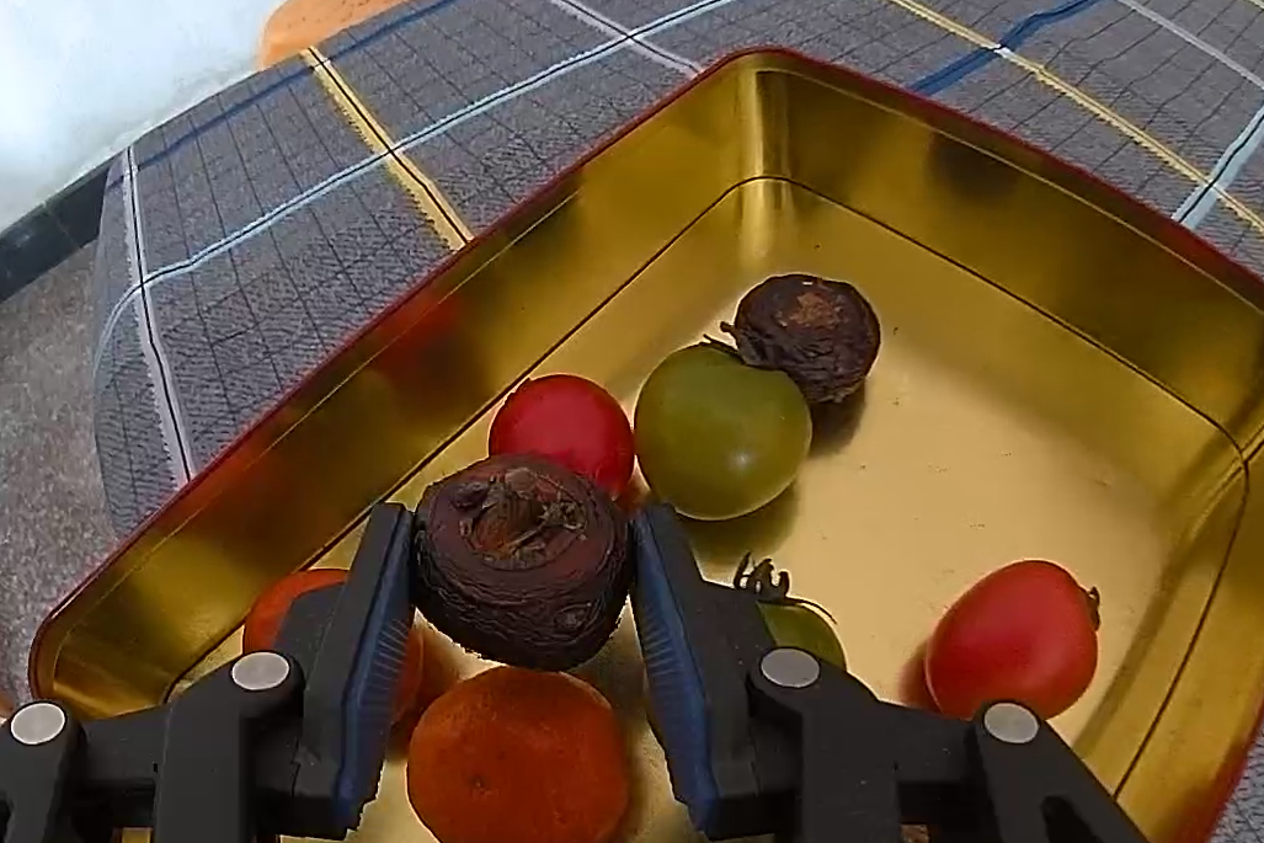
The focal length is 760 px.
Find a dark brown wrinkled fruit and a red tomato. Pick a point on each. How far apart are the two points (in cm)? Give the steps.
Dark brown wrinkled fruit: pixel (524, 559), depth ≈ 10.6 cm
Red tomato: pixel (561, 427), depth ≈ 15.4 cm
Offset in the image plane ≈ 1.6 cm
Depth offset = 15.4 - 10.6 = 4.8 cm
Straight-line distance = sqrt(offset in the image plane^2 + depth offset^2) = sqrt(1.6^2 + 4.8^2) = 5.1 cm
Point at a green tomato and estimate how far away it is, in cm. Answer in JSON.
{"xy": [721, 433], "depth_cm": 14.3}
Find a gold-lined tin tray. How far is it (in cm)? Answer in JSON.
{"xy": [996, 163], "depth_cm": 15.1}
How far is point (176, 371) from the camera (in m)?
0.232
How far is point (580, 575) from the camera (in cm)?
10.4
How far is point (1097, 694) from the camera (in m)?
0.110
